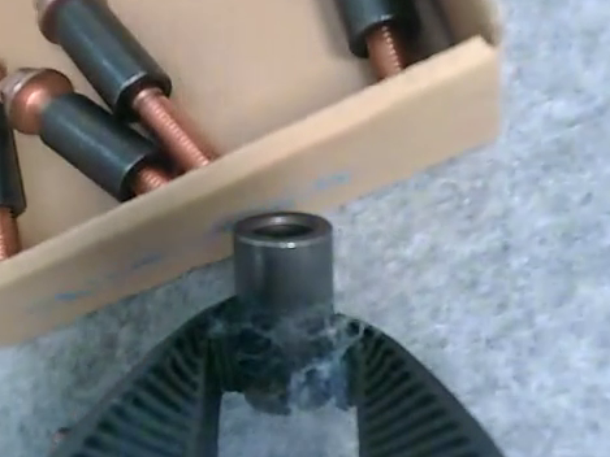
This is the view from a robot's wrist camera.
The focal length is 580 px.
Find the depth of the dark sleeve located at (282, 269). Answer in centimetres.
10.1 cm
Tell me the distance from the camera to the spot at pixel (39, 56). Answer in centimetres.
18.5 cm
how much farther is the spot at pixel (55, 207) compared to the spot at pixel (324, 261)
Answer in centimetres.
7.2 cm
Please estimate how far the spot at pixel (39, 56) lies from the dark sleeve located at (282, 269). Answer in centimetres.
13.0 cm
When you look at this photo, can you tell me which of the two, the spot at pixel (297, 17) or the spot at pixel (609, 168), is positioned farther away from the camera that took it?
the spot at pixel (297, 17)
